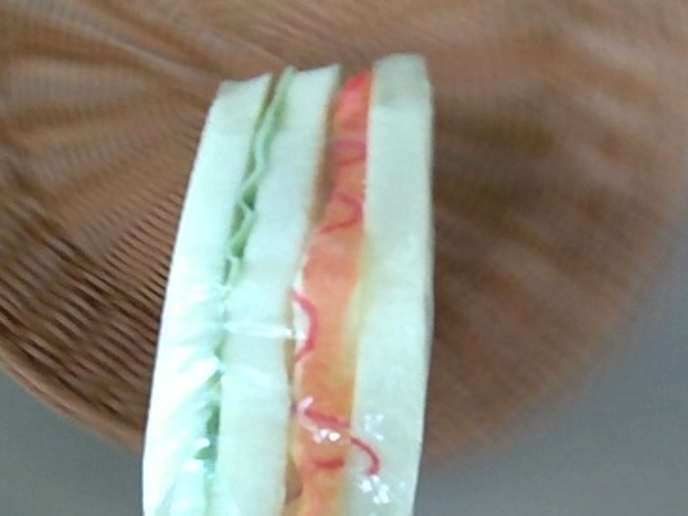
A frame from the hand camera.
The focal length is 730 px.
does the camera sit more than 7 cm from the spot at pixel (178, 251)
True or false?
true
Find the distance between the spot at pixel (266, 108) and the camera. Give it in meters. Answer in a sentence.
The range from the camera to the spot at pixel (266, 108) is 0.166 m.
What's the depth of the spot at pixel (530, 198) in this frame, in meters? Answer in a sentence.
The range from the camera to the spot at pixel (530, 198) is 0.275 m.
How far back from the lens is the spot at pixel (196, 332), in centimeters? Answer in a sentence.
The spot at pixel (196, 332) lies at roughly 13.0 cm from the camera.
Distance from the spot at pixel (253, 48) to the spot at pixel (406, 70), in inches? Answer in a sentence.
Going straight from the spot at pixel (406, 70) to the spot at pixel (253, 48) covers 4.9 in.
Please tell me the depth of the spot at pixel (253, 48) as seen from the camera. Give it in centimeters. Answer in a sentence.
From where the picture was taken, the spot at pixel (253, 48) is about 27.6 cm away.
